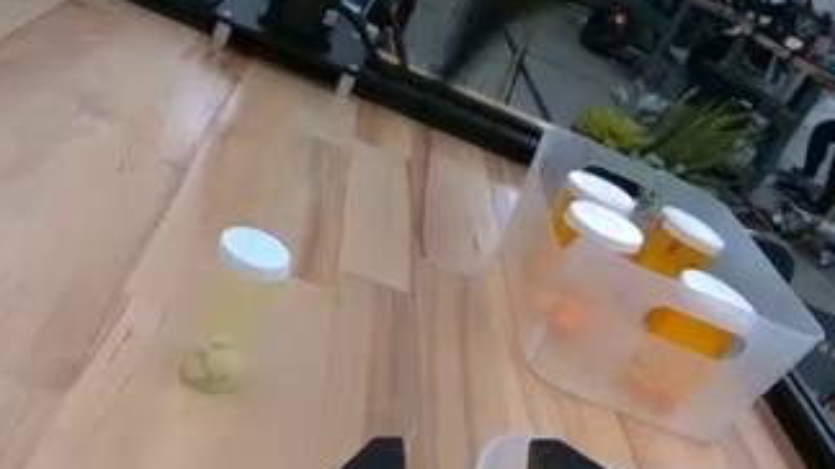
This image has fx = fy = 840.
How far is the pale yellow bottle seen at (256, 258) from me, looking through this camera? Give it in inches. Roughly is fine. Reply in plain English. Seen from the camera, the pale yellow bottle seen at (256, 258) lies at a depth of 12 in.
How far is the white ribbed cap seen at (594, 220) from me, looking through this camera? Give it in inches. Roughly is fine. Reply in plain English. Seen from the camera, the white ribbed cap seen at (594, 220) lies at a depth of 18 in.
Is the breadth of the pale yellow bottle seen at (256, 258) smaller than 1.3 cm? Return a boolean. False
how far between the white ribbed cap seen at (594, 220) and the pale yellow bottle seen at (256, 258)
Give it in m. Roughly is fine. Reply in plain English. The distance separating the white ribbed cap seen at (594, 220) and the pale yellow bottle seen at (256, 258) is roughly 0.23 m.
